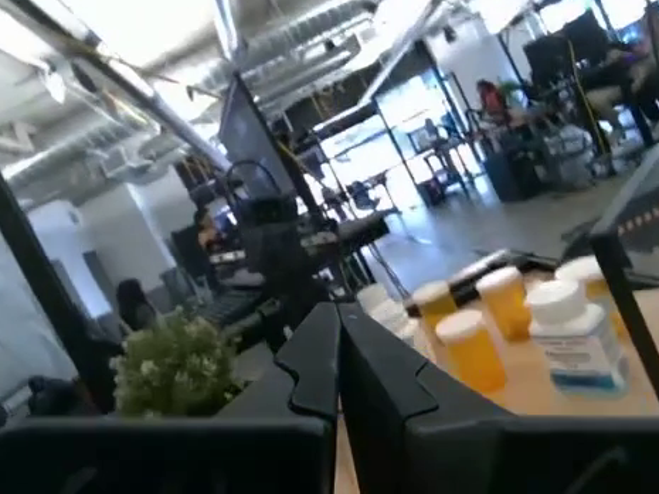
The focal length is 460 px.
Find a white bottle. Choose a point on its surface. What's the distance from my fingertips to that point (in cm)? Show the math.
Where the fingertips would meet: at (340, 319), depth: about 10.9 cm
White bottle: at (573, 333), depth: about 33.3 cm
Forward = object depth - fingertip depth = 33.3 - 10.9 = 22.4 cm
Right of the fingertips: about 19.2 cm
Down from the fingertips: about 4.9 cm
Total distance = sqrt(forward^2 + right^2 + down^2) = sqrt(22.4^2 + 19.2^2 + 4.9^2) = 29.9 cm
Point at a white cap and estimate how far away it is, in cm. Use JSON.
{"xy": [557, 300], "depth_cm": 33.6}
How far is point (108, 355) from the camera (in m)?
0.731
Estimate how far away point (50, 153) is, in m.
4.178
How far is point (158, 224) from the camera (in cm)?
443.0
